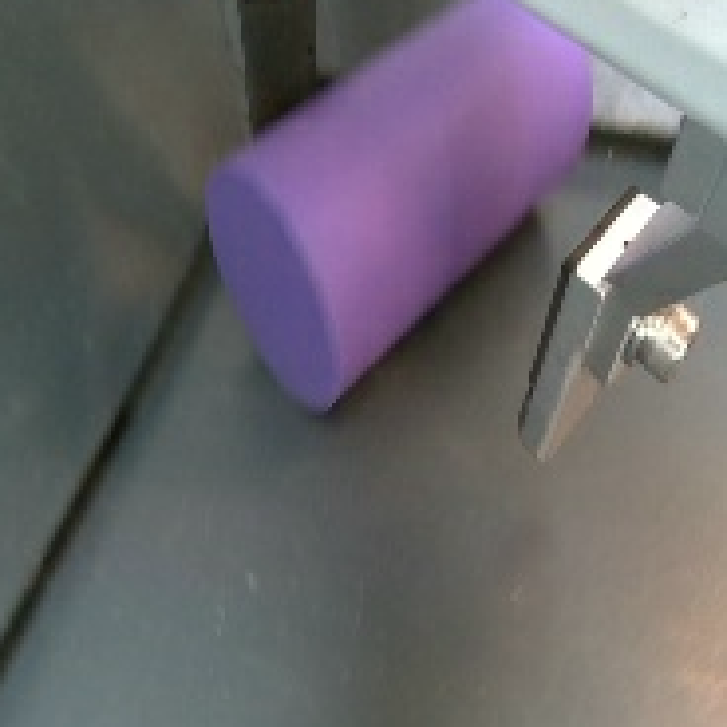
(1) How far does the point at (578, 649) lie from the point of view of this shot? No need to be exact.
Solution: roughly 0.13 metres
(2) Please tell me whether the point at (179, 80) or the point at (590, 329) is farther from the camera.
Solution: the point at (179, 80)
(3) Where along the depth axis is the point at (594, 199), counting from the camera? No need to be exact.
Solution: roughly 0.21 metres
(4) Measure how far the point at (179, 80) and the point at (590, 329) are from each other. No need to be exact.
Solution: roughly 0.14 metres
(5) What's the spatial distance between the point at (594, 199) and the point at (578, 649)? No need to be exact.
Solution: roughly 0.12 metres
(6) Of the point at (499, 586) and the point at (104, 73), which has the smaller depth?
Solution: the point at (499, 586)
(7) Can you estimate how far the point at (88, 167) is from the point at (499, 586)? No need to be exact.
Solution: roughly 0.13 metres
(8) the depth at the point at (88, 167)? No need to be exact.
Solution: roughly 0.16 metres
